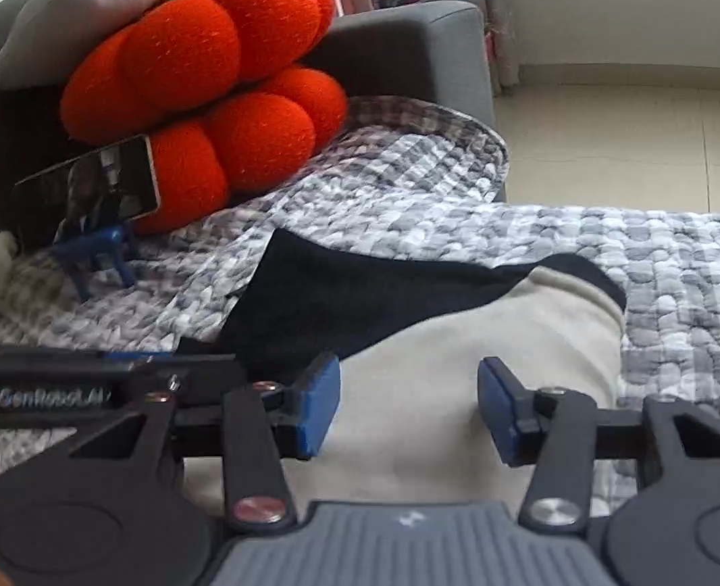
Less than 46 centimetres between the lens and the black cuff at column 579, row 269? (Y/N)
Y
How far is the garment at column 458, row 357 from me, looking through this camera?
Its depth is about 17.6 centimetres.
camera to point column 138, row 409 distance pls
It's roughly 8.7 centimetres from the lens.
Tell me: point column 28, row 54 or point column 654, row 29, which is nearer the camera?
point column 28, row 54
